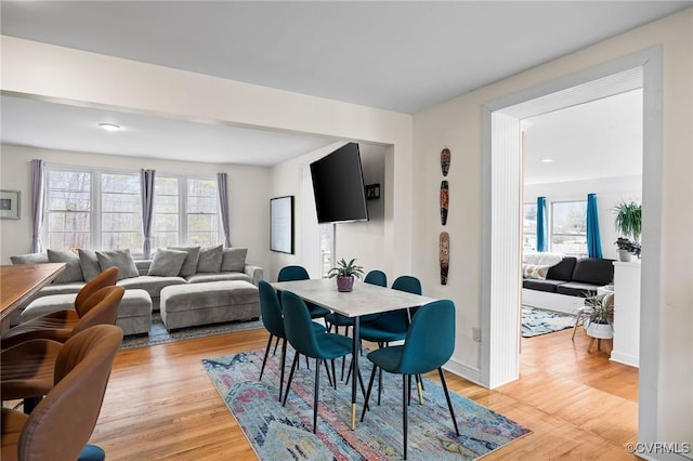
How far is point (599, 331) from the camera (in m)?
3.953
